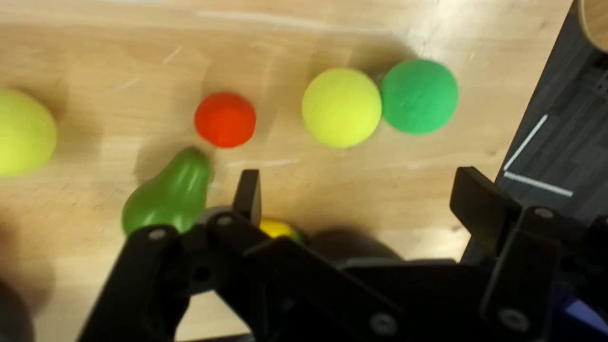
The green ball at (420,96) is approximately 6 cm in width.
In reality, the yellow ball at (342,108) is 6 cm wide.
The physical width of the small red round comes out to 5 cm.
